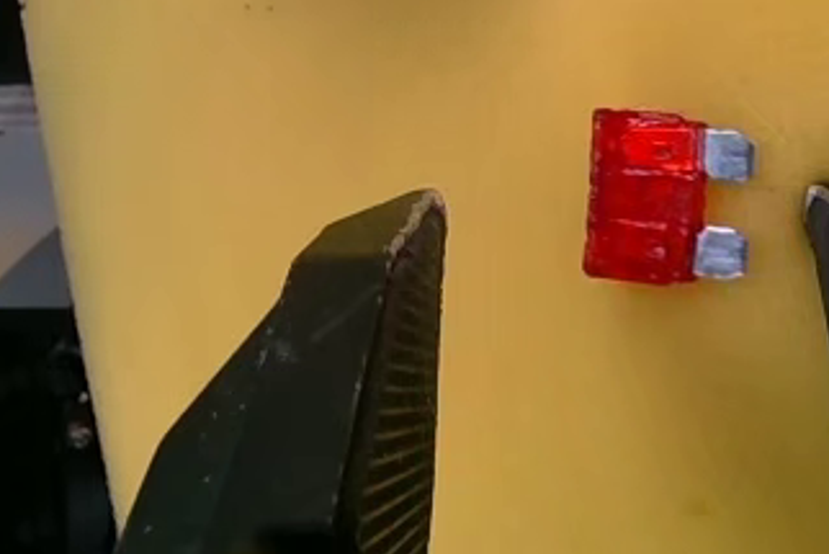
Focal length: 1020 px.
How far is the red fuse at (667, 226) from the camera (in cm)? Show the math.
Real size ≈ 1.7 cm
Edge pixels: (664, 285), (675, 118)
Apparent size = sqrt((675 - 664)^2 + (285 - 118)^2) = 167 px
Depth = focal length * real size / apparent size = 1020 * 1.7 / 167 = 10.4 cm
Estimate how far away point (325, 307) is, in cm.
7.3
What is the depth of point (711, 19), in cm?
10.8
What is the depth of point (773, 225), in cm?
10.4
